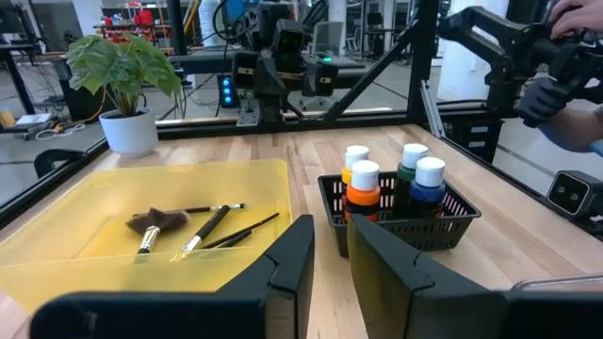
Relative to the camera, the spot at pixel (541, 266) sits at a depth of 0.308 m.
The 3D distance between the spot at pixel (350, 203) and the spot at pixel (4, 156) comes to 4.084 m.
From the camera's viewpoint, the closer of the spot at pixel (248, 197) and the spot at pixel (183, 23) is the spot at pixel (248, 197).
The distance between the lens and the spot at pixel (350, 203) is 0.312 m.
